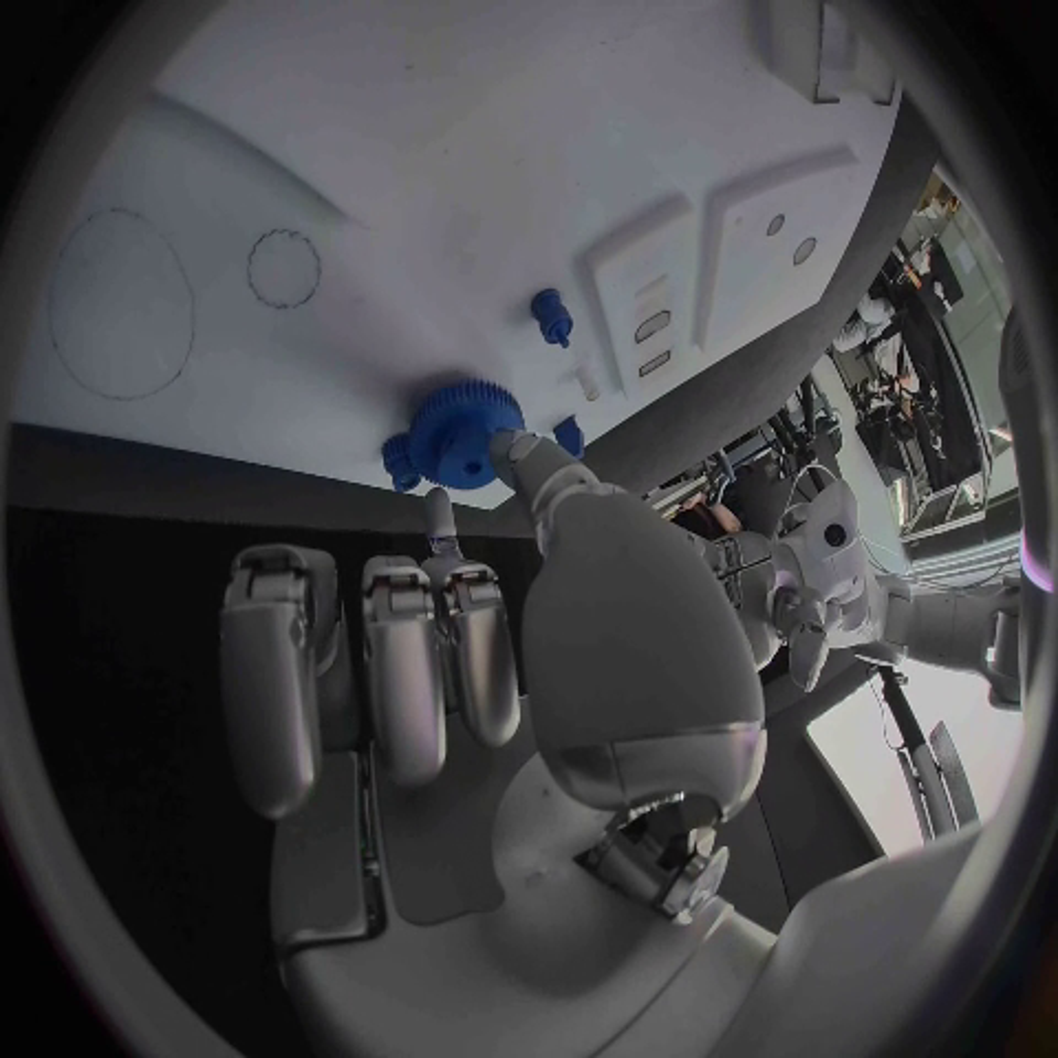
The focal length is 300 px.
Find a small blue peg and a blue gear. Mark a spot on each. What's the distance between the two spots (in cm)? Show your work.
Small blue peg: at (552, 320), depth ≈ 10.9 cm
Blue gear: at (459, 433), depth ≈ 14.1 cm
Difference in the image plane ≈ 5.2 cm
Depth difference = 14.1 − 10.9 = 3.2 cm
Distance = √(difference in the image plane² + depth difference²) = √(5.2² + 3.2²) = 6.1 cm
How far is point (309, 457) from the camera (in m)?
0.127
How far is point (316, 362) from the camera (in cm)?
8.9
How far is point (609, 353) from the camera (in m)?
0.163
